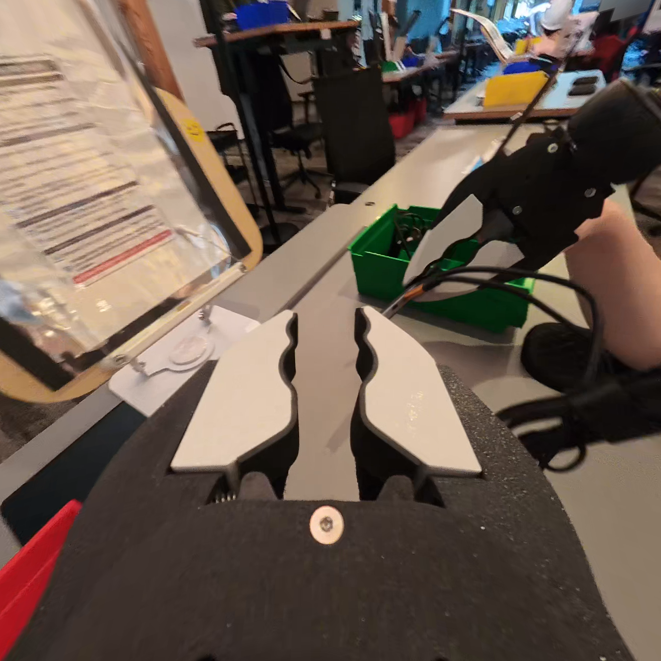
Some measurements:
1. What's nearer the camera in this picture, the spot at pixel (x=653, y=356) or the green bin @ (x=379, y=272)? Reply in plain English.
Between the spot at pixel (x=653, y=356) and the green bin @ (x=379, y=272), the one closer to the camera is the spot at pixel (x=653, y=356).
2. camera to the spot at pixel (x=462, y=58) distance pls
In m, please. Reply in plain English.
Measured from the camera, the spot at pixel (x=462, y=58) is 4.687 m away.
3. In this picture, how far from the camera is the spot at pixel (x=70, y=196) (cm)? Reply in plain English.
Relative to the camera, the spot at pixel (x=70, y=196) sits at a depth of 27.2 cm.
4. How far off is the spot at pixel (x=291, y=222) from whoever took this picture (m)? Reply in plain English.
From where the picture was taken, the spot at pixel (x=291, y=222) is about 2.500 m away.
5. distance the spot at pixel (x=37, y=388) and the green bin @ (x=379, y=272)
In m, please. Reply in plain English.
The estimated distance from the green bin @ (x=379, y=272) to the spot at pixel (x=37, y=388) is 0.454 m.
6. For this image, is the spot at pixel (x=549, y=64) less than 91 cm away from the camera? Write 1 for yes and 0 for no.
0
